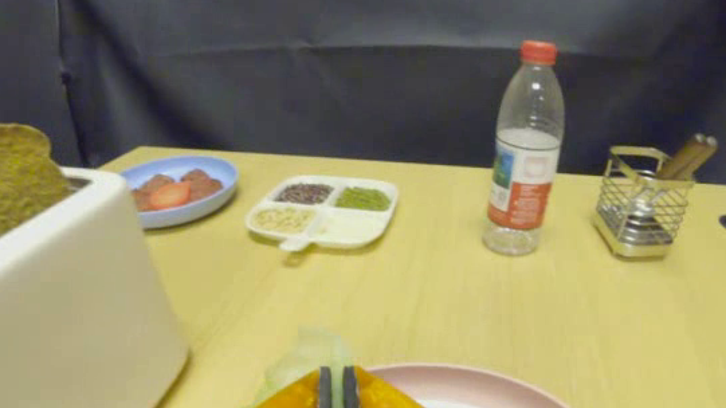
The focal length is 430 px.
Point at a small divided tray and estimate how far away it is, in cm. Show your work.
Pixel: (295, 216)
Opposite edges: (253, 205), (391, 216)
Size in pixels = √((391 − 253)² + (216 − 205)²) = 138 px
Real size ≈ 16.3 cm
Distance from the camera = focal length × real size / size in pixels = 430 × 16.3 / 138 = 50.8 cm
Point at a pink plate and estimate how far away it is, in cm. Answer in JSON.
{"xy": [475, 397], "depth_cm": 22.8}
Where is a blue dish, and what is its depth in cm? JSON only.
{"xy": [159, 219], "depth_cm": 46.0}
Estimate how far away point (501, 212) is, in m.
0.405
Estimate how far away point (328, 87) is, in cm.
74.8
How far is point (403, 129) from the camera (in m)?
0.751
